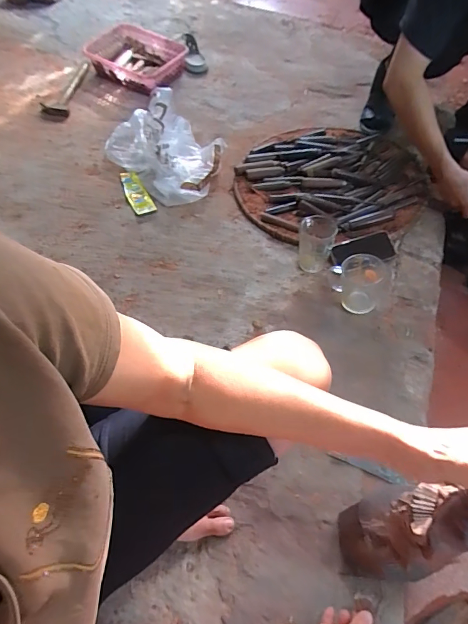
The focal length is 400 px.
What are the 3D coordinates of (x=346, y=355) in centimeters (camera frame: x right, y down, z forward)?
(22.5, 8.7, 79.2)

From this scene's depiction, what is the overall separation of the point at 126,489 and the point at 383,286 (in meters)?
0.661

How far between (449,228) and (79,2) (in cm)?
135.8

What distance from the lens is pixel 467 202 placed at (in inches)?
35.76

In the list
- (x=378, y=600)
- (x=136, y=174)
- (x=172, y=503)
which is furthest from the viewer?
(x=136, y=174)

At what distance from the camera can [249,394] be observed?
368mm

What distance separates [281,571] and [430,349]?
495mm

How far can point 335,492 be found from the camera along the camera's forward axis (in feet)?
2.156

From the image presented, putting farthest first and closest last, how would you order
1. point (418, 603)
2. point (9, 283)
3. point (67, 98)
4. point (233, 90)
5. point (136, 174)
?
point (233, 90) > point (67, 98) > point (136, 174) > point (418, 603) > point (9, 283)

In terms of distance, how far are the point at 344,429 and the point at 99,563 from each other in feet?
0.722

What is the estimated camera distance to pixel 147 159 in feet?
3.394

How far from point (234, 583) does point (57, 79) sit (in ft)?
4.458

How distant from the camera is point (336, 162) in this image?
1.082 m

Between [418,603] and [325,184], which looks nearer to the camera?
[418,603]

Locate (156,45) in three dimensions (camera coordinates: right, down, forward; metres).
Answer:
(-0.237, -0.817, 1.221)

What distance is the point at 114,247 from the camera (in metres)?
0.939

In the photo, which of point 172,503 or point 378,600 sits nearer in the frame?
point 172,503

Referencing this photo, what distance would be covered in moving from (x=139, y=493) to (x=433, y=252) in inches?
32.76

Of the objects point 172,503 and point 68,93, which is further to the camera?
point 68,93

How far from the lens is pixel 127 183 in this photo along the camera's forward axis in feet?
3.401

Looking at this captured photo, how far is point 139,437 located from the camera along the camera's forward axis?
0.443 metres

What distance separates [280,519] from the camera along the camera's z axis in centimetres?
64.3

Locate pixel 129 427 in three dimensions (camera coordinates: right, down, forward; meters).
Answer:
(-0.117, 0.130, 0.447)
